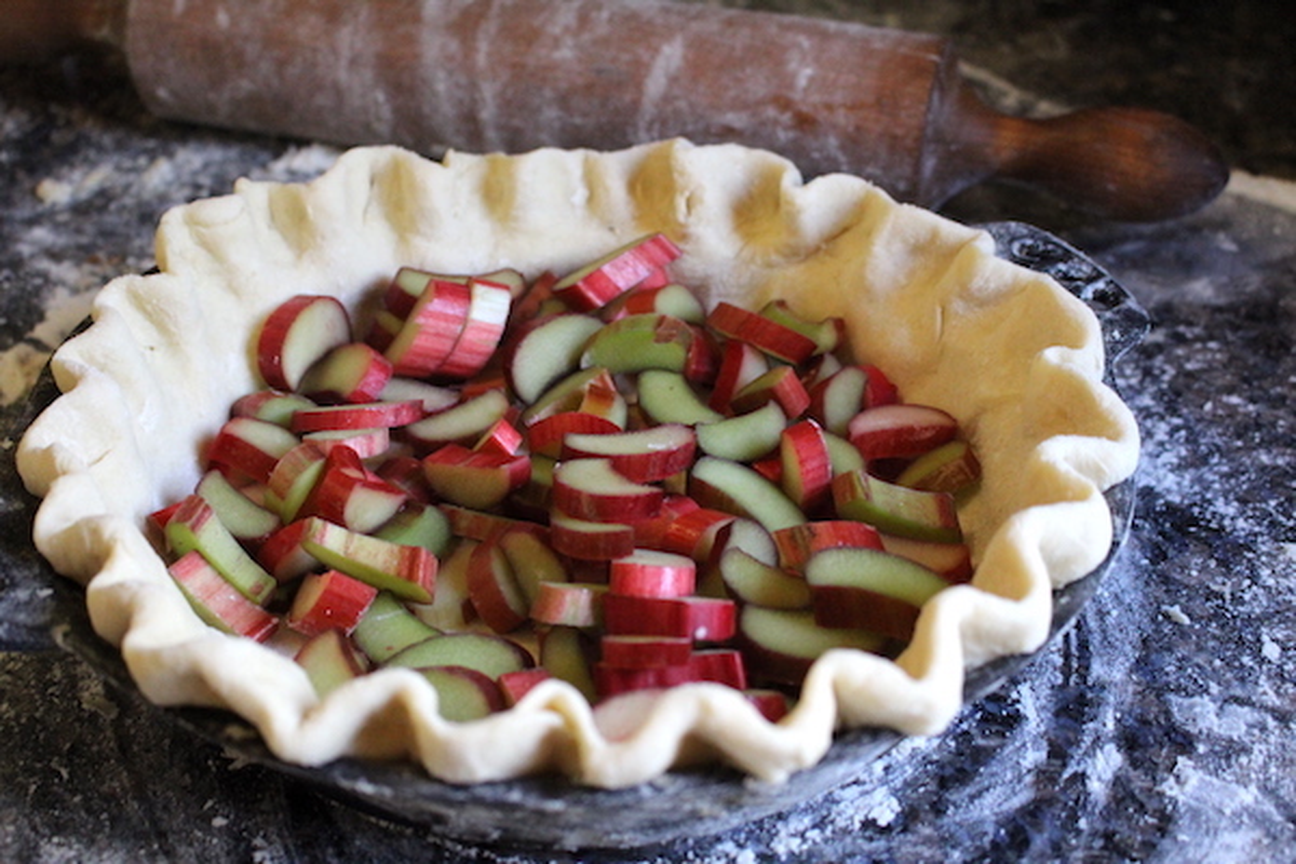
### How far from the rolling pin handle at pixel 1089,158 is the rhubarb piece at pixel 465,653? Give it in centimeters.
25.3 cm

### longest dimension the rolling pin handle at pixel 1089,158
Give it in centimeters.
8.2 cm

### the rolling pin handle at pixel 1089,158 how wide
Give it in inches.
1.1 in

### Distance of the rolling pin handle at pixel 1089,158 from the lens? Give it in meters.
0.553 m

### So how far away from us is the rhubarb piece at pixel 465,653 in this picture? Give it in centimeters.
40.2 cm

